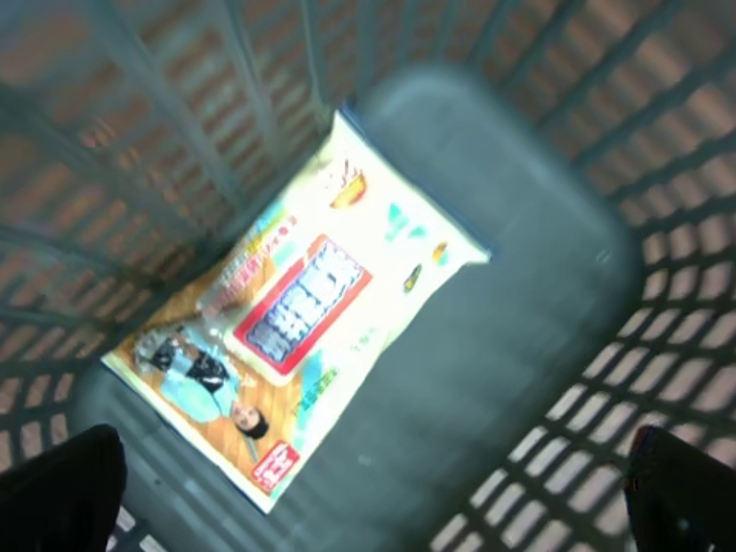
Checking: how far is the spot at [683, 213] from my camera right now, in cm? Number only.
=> 29.7
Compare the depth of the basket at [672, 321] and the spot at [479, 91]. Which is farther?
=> spot at [479, 91]
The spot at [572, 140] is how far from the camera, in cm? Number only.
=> 32.3
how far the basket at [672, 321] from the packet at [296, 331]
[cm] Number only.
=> 22.4
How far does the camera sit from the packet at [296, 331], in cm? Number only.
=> 30.2
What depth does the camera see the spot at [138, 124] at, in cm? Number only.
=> 19.4
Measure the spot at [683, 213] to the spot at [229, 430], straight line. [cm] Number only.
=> 30.3
